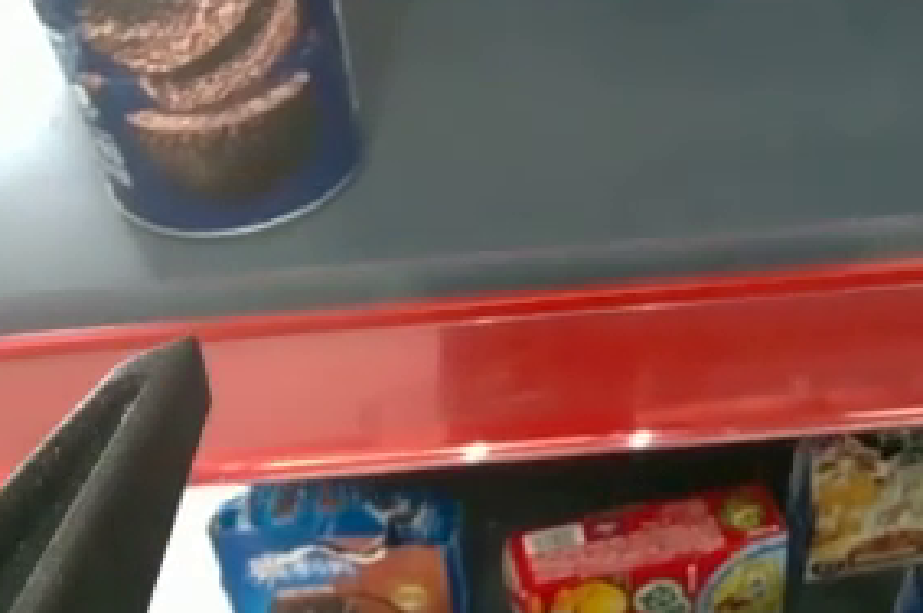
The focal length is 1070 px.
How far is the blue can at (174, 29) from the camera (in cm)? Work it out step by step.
Actual size ≈ 5.6 cm
Opposite edges: (57, 49), (333, 3)
Size in pixels = √((333 − 57)² + (49 − 3)²) = 280 px
Distance = focal length × actual size ÷ size in pixels = 1070 × 5.6 ÷ 280 = 21.4 cm
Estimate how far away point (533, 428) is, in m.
0.239
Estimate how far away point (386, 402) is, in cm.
23.6
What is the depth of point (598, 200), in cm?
24.3
